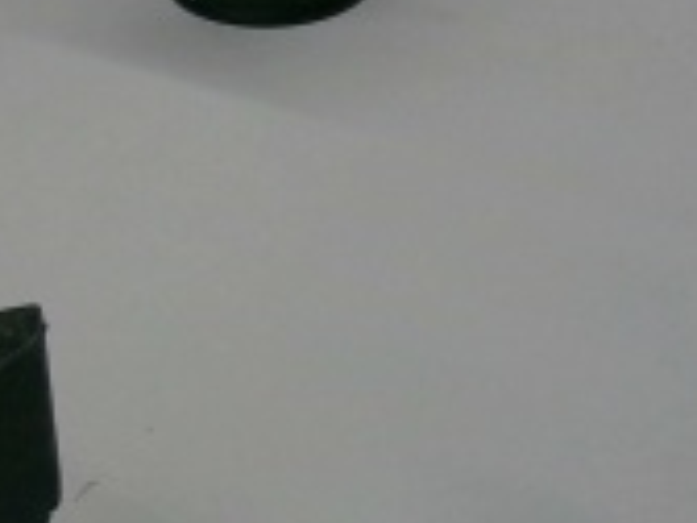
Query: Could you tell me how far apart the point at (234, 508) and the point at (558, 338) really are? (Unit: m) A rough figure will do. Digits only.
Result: 0.09
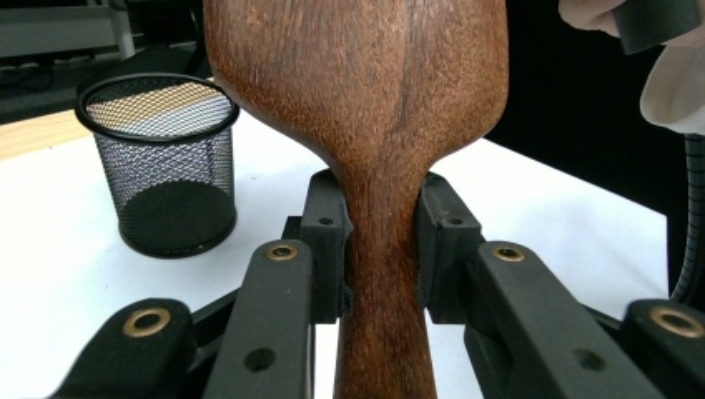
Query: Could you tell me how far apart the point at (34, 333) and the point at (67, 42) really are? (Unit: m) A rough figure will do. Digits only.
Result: 1.70
